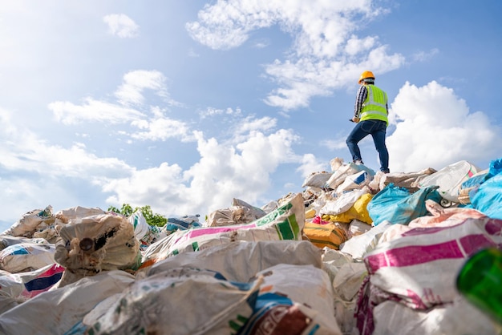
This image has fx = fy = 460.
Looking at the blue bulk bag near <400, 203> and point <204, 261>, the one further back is the blue bulk bag near <400, 203>.
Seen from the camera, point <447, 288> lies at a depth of 302 cm.
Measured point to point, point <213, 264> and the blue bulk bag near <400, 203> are 241 cm apart.
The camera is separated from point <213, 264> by 347 cm.
